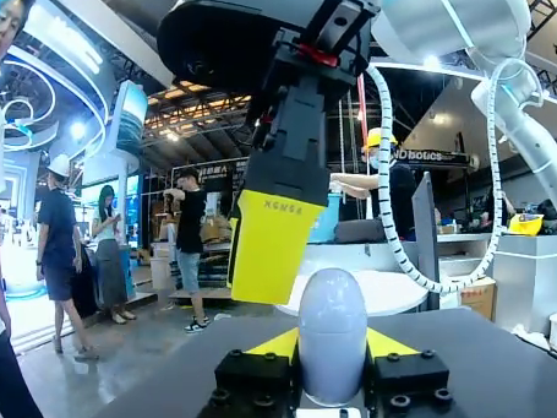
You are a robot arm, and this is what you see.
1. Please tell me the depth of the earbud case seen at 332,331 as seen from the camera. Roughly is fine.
3 inches
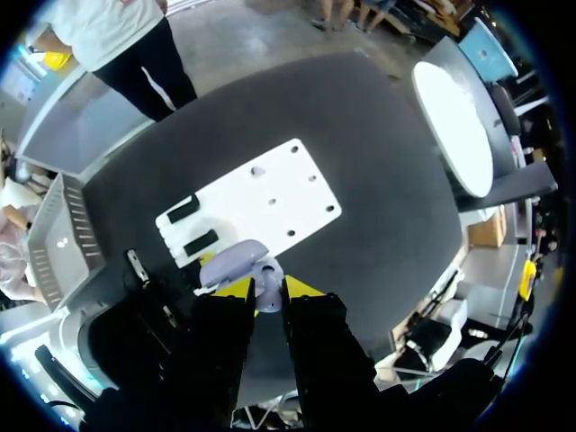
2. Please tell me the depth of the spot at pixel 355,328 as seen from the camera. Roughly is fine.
12 inches
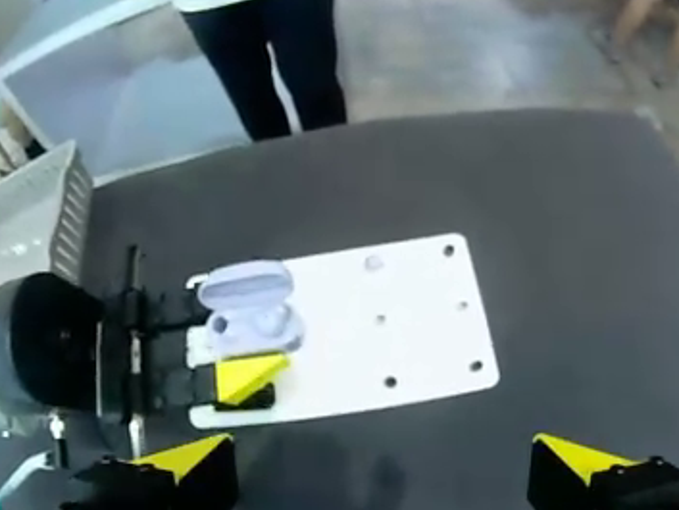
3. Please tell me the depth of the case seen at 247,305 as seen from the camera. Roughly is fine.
8 inches
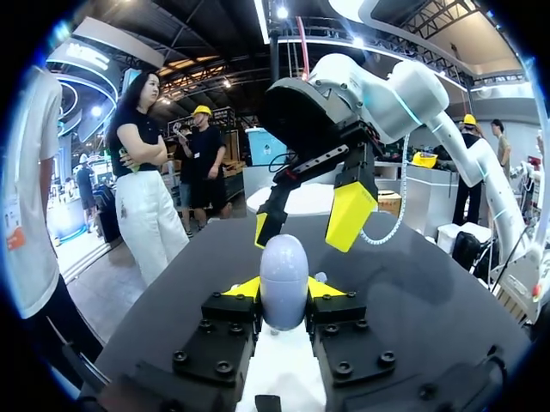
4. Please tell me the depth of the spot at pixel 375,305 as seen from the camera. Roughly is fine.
9 inches
